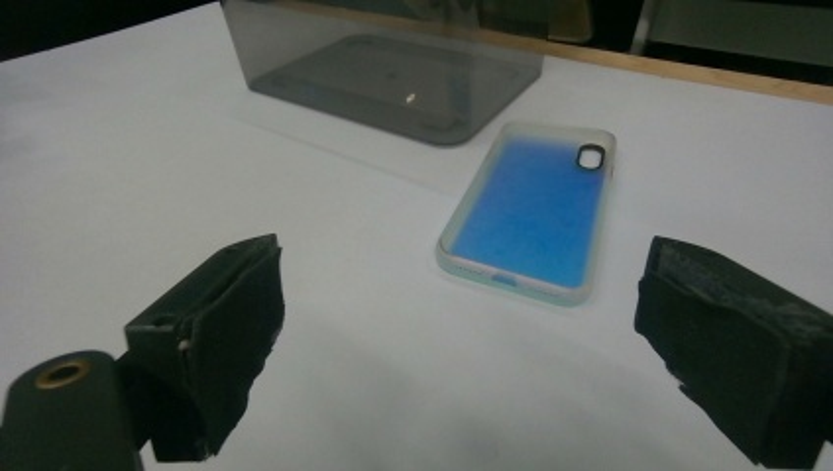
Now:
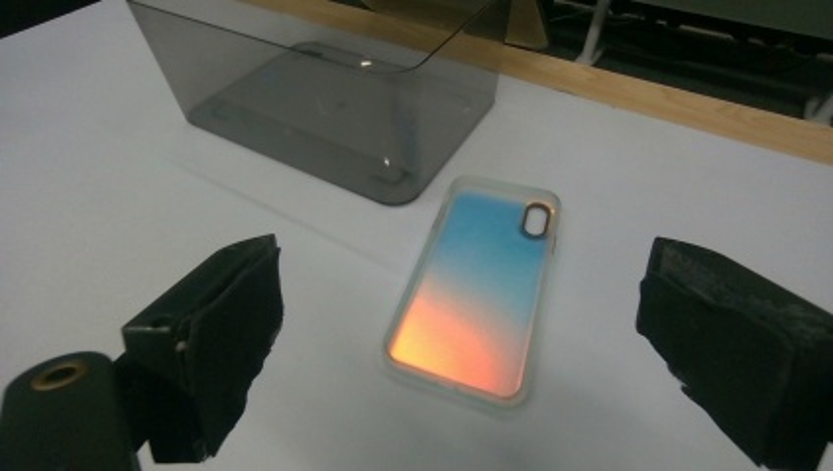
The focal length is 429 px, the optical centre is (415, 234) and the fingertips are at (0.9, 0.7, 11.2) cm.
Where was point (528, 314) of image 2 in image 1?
[588, 229]
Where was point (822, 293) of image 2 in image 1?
out of view
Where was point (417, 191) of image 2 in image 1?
[468, 135]
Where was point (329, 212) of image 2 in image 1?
[382, 154]
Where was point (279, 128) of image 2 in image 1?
[335, 92]
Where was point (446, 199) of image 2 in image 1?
[498, 140]
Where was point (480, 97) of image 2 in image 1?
[527, 70]
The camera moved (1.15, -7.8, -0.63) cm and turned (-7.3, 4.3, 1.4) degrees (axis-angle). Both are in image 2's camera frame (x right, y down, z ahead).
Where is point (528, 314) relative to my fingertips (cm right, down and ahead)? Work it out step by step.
Same point in image 1: (588, 229)
Lens distortion: small
Corrected for the turn = (588, 229) rotated by (7.3, -4.3, -1.4) degrees = (552, 171)
Parallax in y = 171 - 314 = -143 px
Pixels from centre = 171 - 234 = -63 px
Depth = (focal length × move down - pixels from centre × move ahead) / parallax = (429 × (-7.8) - (-63) × (-0.63)) / (-143) = (-3346.2 - 39.69) / (-143) = -3385.89 / (-143) = 23.7 cm
Right of the camera = (x - centre x) × depth / focal length = (528 - 415) × 23.7 / 429 = 6.2 cm
Down from the camera = (y - centre y) × depth / focal length = (314 - 234) × 23.7 / 429 = 4.4 cm
Offset = (right, down, depth) - fingertips = (6.2, 4.4, 23.7) - (0.9, 0.7, 11.2) = (5.3, 3.7, 12.5) cm
Would the fingertips close on that exact spot? no
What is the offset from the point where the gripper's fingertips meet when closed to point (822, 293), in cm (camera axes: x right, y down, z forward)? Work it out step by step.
Same point in image 1: out of view, so can't triangulate
Estimated depth ≈ 24.4 cm
Right of the camera ≈ 23.4 cm
Down from the camera ≈ 3.4 cm
Offset = (right, down, depth) - fingertips = (23.4, 3.4, 24.4) - (0.9, 0.7, 11.2) = (22.5, 2.7, 13.2) cm
Would the fingertips close on that exact spot? no
